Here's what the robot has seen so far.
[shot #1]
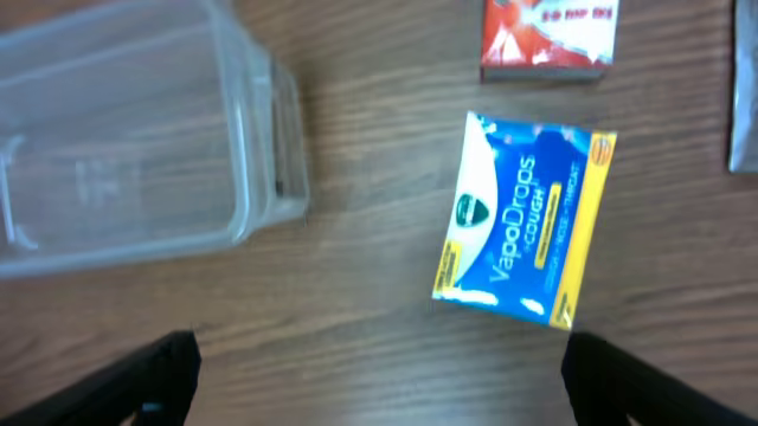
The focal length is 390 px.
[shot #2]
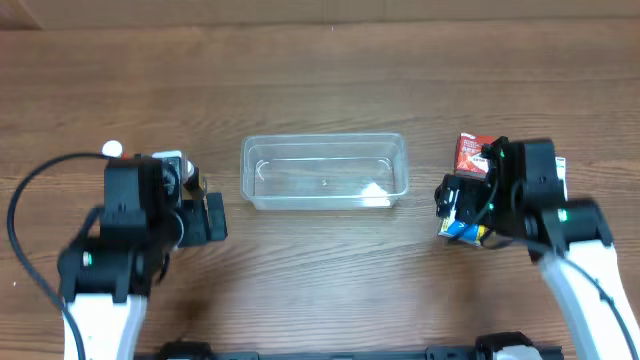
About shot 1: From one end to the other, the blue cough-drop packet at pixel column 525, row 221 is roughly 0.110m.
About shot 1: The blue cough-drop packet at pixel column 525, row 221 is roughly 0.076m across.
